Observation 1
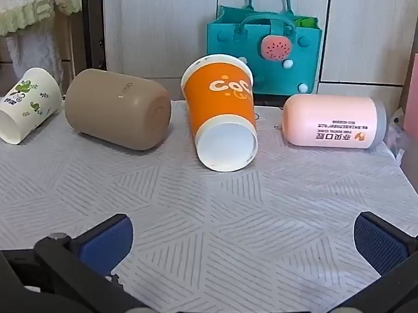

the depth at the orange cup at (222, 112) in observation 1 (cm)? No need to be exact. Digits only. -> 33
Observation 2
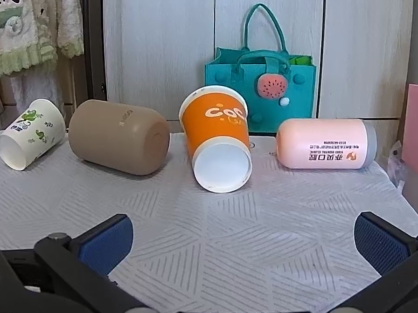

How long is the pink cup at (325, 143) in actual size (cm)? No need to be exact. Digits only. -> 12
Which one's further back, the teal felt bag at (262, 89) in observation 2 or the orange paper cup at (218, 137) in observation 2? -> teal felt bag
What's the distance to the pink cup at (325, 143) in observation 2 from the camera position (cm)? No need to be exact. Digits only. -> 39
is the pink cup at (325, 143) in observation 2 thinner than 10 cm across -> yes
